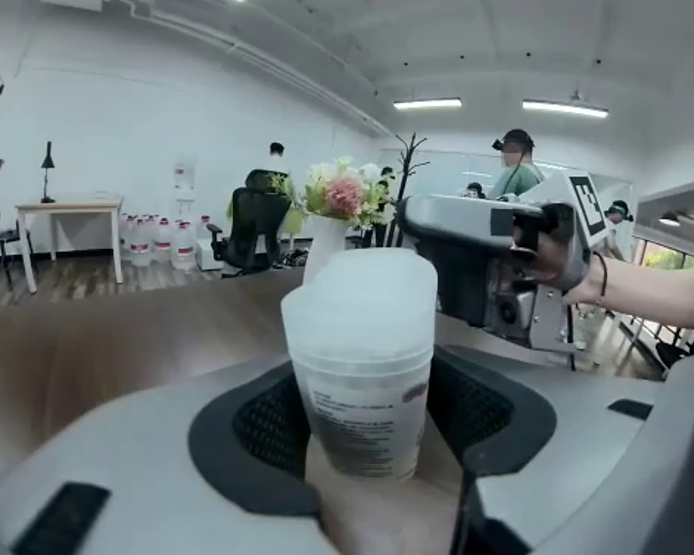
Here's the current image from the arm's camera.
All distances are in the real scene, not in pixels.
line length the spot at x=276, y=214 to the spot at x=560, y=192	5.8 ft
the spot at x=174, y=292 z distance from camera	1.6 ft
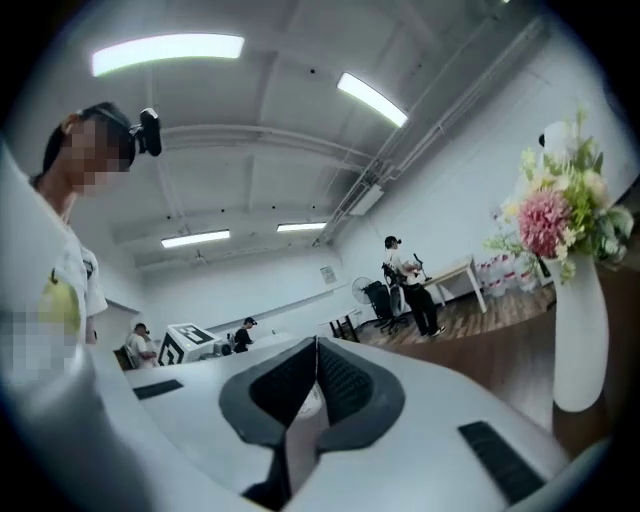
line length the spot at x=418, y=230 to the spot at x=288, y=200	9.2 ft
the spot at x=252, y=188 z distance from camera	7.7 ft
